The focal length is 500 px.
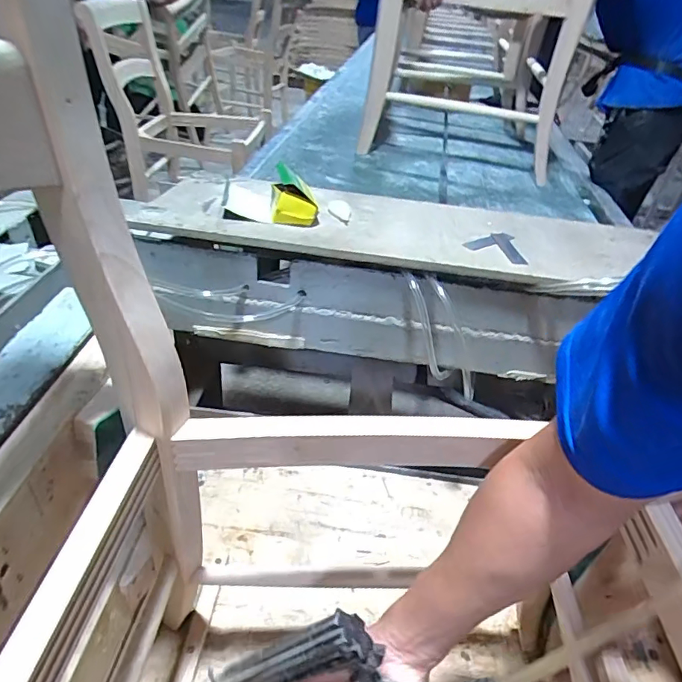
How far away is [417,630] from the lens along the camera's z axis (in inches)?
17.85

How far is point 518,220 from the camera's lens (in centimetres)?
84.8

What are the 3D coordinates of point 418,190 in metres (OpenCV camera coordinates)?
(0.186, -0.359, 1.187)

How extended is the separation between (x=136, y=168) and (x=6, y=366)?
1.59m

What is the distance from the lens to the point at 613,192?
1305 mm

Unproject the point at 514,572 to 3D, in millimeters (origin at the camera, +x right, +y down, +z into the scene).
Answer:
(135, 181, 389)

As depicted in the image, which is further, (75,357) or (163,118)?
(163,118)

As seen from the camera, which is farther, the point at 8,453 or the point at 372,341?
the point at 372,341

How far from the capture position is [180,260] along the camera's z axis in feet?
2.34

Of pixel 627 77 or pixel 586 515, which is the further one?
pixel 627 77

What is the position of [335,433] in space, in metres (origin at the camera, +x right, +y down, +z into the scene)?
(-0.005, 0.079, 0.428)

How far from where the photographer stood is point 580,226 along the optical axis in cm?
85.8

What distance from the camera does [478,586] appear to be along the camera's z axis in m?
0.40

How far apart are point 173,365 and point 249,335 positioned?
1.308ft

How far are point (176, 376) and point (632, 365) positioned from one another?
30.6cm

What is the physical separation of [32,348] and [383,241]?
0.46m

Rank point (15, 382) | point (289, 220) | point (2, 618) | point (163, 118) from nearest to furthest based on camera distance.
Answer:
point (2, 618), point (15, 382), point (289, 220), point (163, 118)

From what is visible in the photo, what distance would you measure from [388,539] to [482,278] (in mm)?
439

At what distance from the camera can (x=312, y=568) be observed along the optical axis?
751mm

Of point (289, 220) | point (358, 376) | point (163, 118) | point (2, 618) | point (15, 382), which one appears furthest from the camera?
point (163, 118)

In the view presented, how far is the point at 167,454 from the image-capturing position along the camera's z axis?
418 mm

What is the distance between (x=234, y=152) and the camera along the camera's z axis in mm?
1693

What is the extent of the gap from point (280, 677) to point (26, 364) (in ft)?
1.17
